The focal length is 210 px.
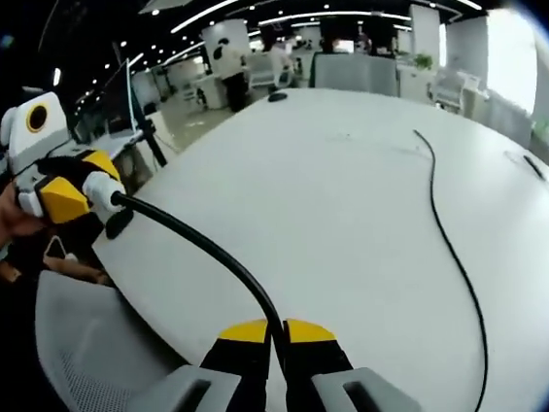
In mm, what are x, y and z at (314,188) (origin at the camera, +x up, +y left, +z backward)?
(33, -75, -384)

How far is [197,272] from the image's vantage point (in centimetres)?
29.1

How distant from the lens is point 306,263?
0.897ft

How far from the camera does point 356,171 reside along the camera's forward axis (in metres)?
0.40

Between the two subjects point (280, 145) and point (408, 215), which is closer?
point (408, 215)

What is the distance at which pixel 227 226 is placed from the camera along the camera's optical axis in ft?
1.15

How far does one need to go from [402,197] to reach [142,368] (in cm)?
50.3

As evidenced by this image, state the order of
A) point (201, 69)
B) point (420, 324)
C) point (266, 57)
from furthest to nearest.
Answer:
point (201, 69) > point (266, 57) > point (420, 324)

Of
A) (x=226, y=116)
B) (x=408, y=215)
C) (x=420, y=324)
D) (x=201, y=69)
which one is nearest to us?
(x=420, y=324)

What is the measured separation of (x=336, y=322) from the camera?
20.6 cm

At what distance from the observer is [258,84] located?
2583 mm

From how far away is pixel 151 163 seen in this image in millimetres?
1834

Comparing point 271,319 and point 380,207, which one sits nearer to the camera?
point 271,319

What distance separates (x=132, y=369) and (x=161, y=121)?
7.001ft

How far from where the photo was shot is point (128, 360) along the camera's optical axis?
0.541 feet

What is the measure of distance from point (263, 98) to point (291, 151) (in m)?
0.65

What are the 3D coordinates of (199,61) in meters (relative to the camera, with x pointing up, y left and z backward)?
(3.823, 1.902, -4.151)

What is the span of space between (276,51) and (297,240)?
313.6 cm

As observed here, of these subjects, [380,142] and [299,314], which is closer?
[299,314]

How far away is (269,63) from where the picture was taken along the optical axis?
2.33 meters

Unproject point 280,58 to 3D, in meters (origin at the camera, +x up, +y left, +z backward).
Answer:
(2.203, -0.100, -2.496)

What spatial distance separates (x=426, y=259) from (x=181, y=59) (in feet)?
20.36

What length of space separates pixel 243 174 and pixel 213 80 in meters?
3.77
